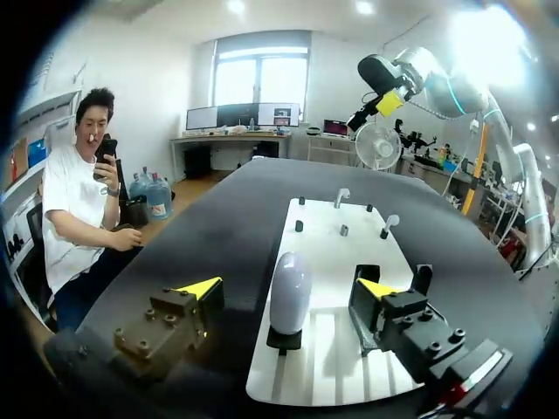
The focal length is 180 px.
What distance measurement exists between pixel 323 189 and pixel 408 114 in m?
2.856

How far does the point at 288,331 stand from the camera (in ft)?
0.303

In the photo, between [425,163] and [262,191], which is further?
[425,163]

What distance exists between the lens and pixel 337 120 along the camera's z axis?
2.370 metres

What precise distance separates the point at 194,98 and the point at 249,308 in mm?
3454

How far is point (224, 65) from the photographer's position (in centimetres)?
225.2

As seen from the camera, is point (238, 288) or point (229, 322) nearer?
point (229, 322)

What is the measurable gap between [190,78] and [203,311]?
3472 mm

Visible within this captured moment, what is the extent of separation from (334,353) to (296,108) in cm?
257.5

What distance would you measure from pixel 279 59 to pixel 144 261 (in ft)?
10.450

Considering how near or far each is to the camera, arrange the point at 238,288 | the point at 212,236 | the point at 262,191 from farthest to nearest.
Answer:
the point at 262,191
the point at 212,236
the point at 238,288

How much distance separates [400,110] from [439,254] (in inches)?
114.46

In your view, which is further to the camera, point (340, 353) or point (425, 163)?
point (425, 163)

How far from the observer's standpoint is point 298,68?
219.2 centimetres

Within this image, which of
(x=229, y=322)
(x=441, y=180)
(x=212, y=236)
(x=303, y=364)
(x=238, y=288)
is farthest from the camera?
(x=441, y=180)

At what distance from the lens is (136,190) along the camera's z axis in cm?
143.8

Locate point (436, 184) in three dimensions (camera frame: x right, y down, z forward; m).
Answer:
(1.290, -0.252, 1.200)

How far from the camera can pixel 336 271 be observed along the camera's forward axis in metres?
0.178

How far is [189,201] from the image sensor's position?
1949 millimetres

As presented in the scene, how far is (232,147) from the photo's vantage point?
9.067ft

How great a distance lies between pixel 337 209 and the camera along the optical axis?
11.99 inches

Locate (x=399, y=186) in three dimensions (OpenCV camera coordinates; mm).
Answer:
(342, -83, 484)

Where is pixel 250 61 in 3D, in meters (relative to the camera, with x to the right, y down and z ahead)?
(-0.616, -2.499, 2.208)
